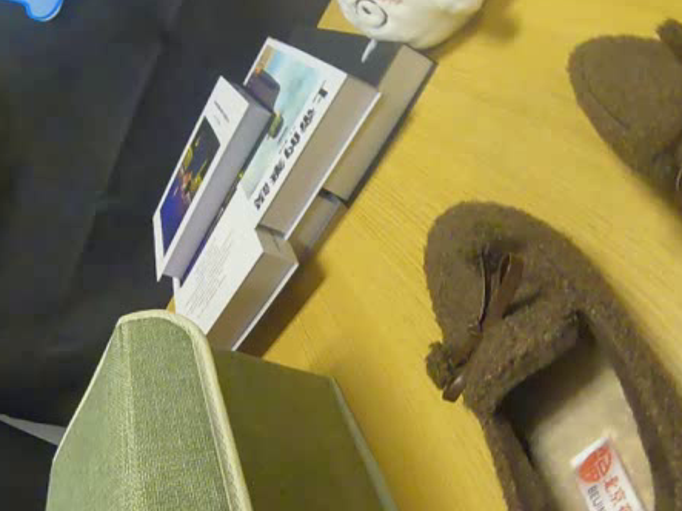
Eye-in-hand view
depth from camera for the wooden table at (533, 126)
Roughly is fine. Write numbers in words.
Thirty-two centimetres

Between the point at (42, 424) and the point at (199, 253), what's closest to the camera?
The point at (199, 253)

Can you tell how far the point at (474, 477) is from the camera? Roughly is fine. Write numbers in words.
Twenty-six centimetres

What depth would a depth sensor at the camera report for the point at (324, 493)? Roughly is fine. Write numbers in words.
Twenty-five centimetres

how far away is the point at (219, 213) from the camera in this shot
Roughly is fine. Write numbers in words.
Fifty-one centimetres

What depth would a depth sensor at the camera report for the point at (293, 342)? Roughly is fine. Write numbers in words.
Forty-five centimetres

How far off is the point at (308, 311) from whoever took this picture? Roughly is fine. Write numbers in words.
Forty-five centimetres

